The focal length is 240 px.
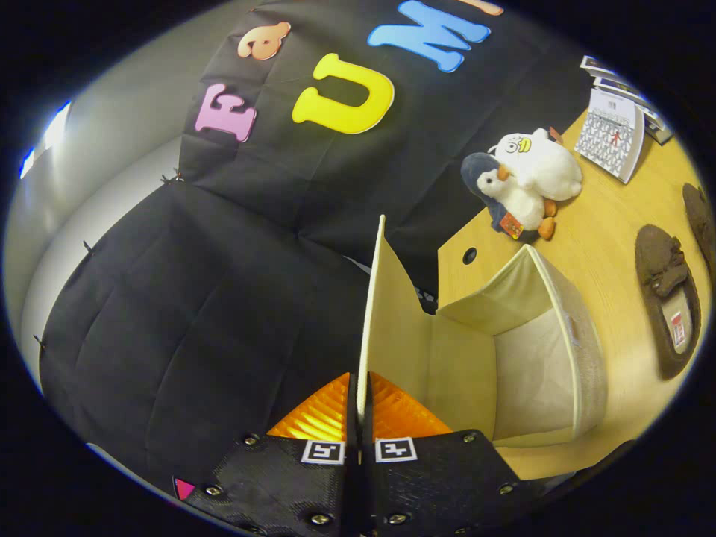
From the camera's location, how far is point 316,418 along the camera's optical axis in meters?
0.088

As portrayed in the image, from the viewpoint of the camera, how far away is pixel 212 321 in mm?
684

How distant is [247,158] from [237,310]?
2.216 feet

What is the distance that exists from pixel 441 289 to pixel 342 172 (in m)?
0.567

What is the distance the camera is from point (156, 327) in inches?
22.54

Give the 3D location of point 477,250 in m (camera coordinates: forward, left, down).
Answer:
(0.627, -0.334, -0.059)

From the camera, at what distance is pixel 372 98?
1.921ft

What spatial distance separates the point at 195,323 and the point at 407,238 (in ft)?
2.794

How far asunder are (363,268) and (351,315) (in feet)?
0.854

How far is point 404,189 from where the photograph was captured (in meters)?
0.803

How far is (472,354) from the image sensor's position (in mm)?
317

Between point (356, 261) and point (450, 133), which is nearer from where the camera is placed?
point (450, 133)

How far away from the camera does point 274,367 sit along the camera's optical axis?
2.289 ft

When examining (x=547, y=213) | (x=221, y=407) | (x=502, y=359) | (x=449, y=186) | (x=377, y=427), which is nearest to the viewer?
(x=377, y=427)

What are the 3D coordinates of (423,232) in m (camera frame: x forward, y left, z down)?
(0.907, -0.250, -0.161)

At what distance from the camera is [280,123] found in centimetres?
69.9

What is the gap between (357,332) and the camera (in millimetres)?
900

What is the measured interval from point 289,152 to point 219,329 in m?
0.747

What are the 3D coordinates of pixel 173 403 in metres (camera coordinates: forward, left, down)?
(0.464, 0.565, 0.462)

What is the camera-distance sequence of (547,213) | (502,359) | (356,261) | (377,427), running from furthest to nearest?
(356,261), (547,213), (502,359), (377,427)

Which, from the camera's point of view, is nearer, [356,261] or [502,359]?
[502,359]

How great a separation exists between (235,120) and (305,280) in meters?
0.807

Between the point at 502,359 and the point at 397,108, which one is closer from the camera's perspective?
the point at 502,359
